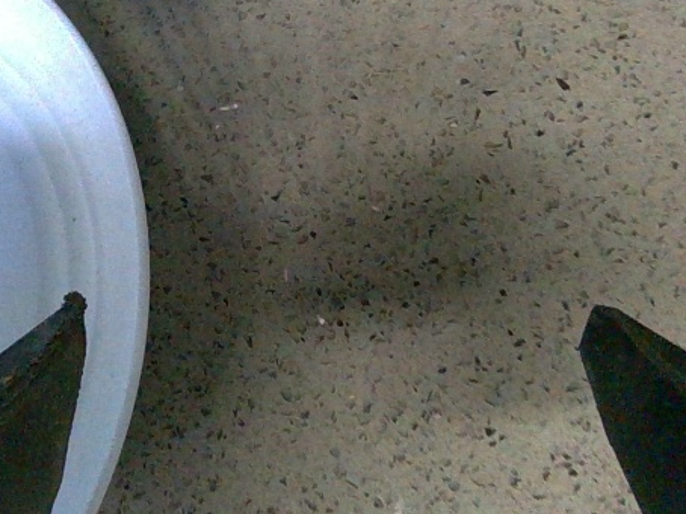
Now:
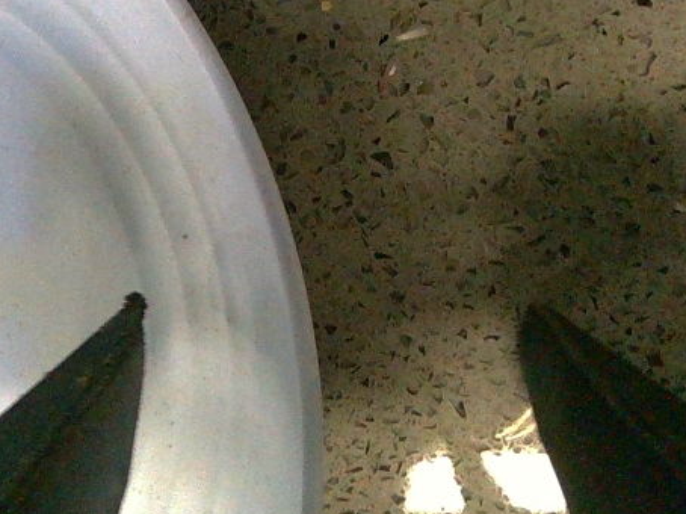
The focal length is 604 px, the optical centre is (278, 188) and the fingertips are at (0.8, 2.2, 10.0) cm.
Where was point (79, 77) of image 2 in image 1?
[14, 116]
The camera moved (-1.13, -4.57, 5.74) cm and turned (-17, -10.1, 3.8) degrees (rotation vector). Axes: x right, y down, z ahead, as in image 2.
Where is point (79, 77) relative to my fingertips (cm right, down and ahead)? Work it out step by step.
Match in image 1: (14, 116)
Lens distortion: small
With the camera's turn undone = (14, 116) rotated by (17, 10.1, -3.8) degrees = (108, -53)
Shift in y = -53 - 77 = -130 px
Pixels from centre = -53 - 188 = -241 px
Depth = (focal length × move down - pixels from centre × move ahead) / shift = (604 × (-4.57) - (-241) × 5.74) / (-130) = (-2760.28 - (-1383.34)) / (-130) = -1376.94 / (-130) = 10.6 cm
Right of the camera = (x - centre x) × depth / focal length = (79 - 278) × 10.6 / 604 = -3.5 cm
Down from the camera = (y - centre y) × depth / focal length = (77 - 188) × 10.6 / 604 = -1.9 cm
Offset = (right, down, depth) - fingertips = (-3.5, -1.9, 10.6) - (0.8, 2.2, 10.0) = (-4.3, -4.1, 0.6) cm
Between the fingers? no
